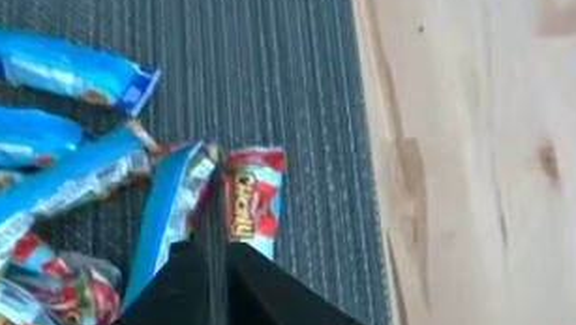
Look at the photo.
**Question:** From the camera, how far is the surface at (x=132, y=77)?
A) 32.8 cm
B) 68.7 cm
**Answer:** A

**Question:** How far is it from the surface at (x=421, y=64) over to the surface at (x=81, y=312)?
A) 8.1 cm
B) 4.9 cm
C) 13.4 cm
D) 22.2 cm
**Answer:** D

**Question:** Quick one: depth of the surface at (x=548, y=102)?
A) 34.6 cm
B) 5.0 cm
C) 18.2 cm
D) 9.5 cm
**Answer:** A

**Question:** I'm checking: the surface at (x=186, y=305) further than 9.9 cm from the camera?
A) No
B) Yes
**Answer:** A

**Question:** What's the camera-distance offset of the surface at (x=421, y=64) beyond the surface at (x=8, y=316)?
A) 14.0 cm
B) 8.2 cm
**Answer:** B

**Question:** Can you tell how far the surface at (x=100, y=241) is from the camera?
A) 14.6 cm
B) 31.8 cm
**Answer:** B

